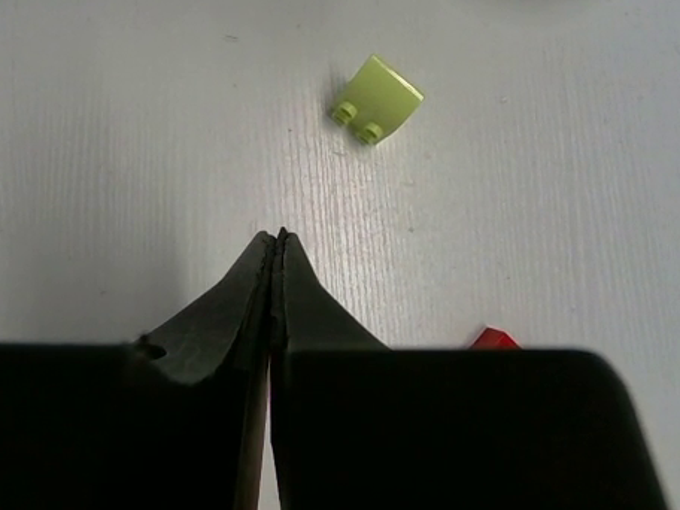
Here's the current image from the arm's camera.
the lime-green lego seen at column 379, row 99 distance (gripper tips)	141 mm
